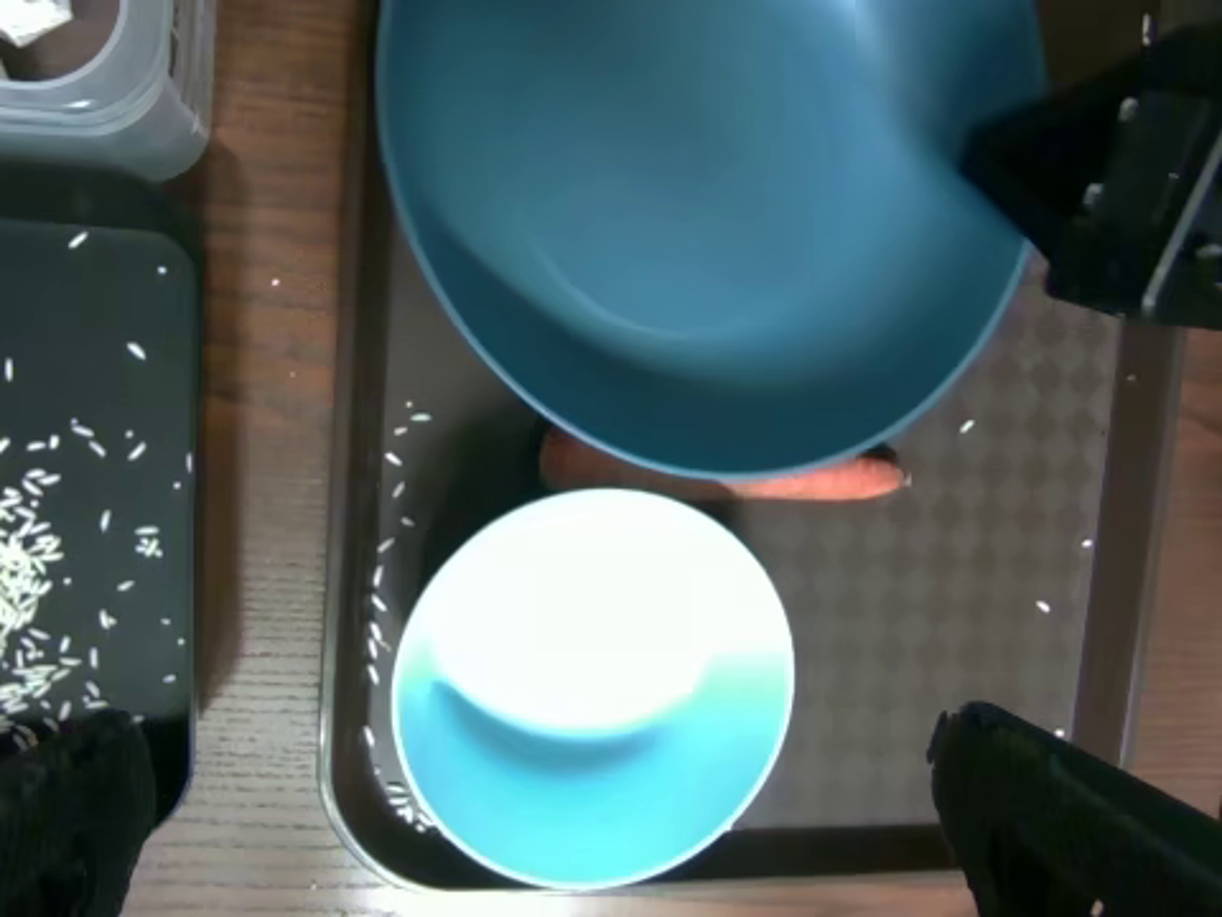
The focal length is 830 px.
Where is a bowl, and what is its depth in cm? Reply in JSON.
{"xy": [594, 666], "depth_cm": 28.3}
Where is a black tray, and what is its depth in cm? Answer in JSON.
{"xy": [917, 574], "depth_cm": 30.4}
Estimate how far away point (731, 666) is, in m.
0.270
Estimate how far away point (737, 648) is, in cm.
26.9
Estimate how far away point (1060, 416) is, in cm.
30.8
